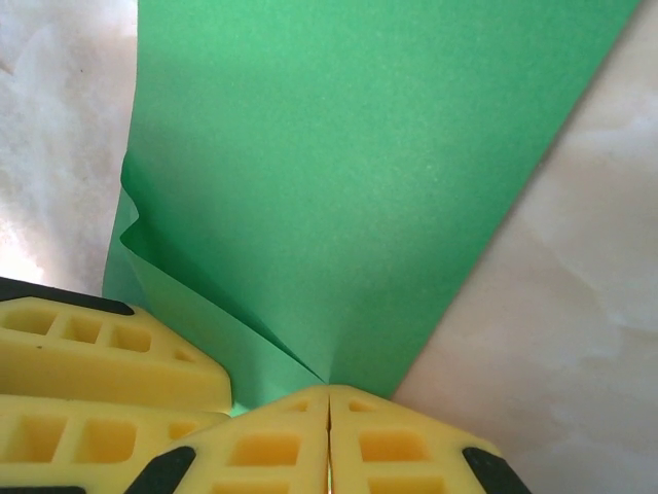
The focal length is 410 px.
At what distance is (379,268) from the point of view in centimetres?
7.7

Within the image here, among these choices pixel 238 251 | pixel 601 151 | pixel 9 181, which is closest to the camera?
pixel 601 151

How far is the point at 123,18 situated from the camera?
0.098 meters

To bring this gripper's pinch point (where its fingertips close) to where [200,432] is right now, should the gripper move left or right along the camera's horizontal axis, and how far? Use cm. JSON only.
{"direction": "left", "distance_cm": 2.2}

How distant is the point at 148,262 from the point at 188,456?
65 millimetres

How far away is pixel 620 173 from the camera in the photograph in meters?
0.054

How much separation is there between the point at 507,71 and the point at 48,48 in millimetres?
128

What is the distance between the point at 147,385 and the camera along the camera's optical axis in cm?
9.5

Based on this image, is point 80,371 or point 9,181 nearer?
point 80,371

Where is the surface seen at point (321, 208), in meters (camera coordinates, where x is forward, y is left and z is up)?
(0.081, 0.002, 0.009)

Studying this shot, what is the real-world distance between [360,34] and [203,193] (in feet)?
0.168

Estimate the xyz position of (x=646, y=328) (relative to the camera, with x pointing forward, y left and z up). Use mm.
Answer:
(57, -45, -11)

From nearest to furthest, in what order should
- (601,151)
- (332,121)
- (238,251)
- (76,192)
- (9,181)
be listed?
(601,151)
(332,121)
(238,251)
(76,192)
(9,181)

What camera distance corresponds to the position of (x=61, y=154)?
12.8 centimetres

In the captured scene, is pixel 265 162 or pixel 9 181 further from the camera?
pixel 9 181

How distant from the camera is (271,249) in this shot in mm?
90

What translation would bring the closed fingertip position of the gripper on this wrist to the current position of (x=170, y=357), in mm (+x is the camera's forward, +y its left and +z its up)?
(7, 40, 9)

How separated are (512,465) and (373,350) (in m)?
0.032

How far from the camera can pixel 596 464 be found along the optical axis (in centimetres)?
6.4

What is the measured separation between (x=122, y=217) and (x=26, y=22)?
2.65 inches

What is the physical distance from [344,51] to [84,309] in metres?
0.090

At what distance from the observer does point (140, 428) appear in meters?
0.078

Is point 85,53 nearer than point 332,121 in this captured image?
No

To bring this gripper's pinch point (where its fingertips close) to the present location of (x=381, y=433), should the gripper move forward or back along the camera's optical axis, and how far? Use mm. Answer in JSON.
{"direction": "back", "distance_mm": 23}

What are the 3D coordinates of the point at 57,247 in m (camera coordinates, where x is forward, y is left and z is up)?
(0.144, 0.098, 0.001)

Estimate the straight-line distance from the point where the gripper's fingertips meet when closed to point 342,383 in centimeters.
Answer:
0.9

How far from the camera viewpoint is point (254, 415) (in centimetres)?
7.5
